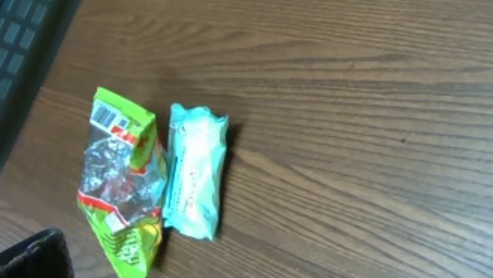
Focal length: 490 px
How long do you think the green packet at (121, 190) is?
6.7in

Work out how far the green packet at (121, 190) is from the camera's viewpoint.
18.4in

